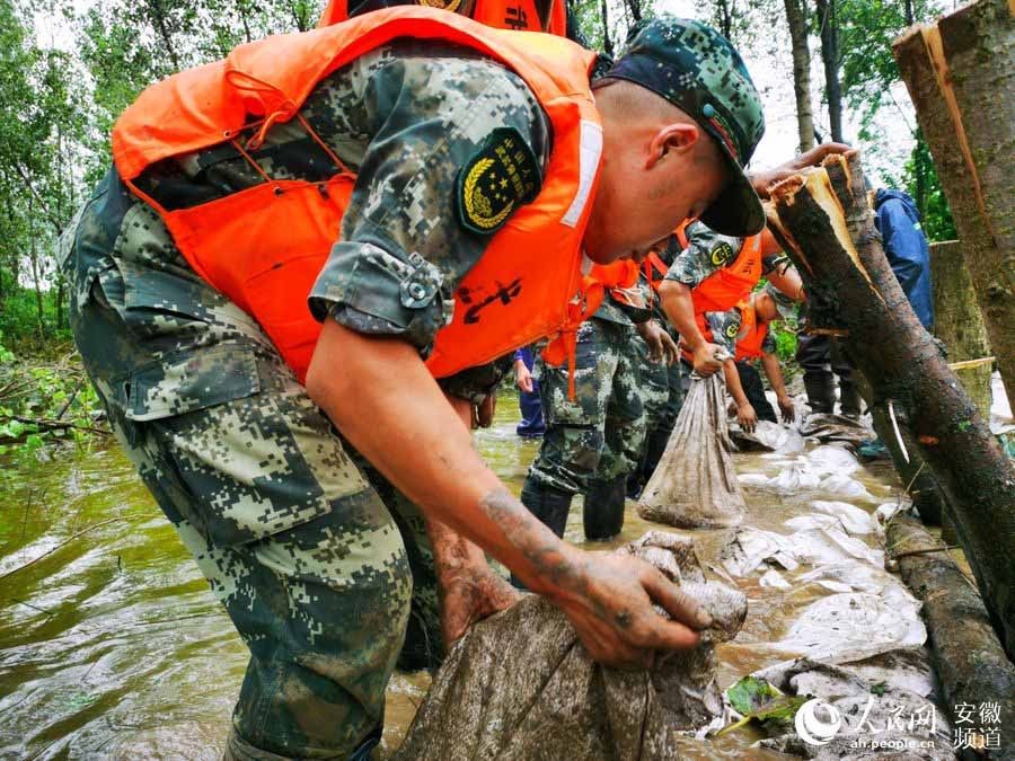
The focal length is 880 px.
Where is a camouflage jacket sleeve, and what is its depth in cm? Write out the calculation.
Location: (415, 180)
Edge pixels: (374, 332), (449, 47)
Size in the image = √((449 − 374)² + (332 − 47)²) = 295 px
Physical size ≈ 32.5 cm
Depth = focal length × physical size / size in the image = 880 × 32.5 / 295 = 96.9 cm
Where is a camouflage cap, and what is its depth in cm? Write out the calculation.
Location: (704, 100)
Edge pixels: (661, 15), (762, 227)
Size in the image = √((762 − 661)² + (227 − 15)²) = 235 px
Physical size ≈ 29.8 cm
Depth = focal length × physical size / size in the image = 880 × 29.8 / 235 = 111.6 cm
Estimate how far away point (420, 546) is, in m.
1.357
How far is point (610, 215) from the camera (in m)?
1.127
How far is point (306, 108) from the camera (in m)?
1.065
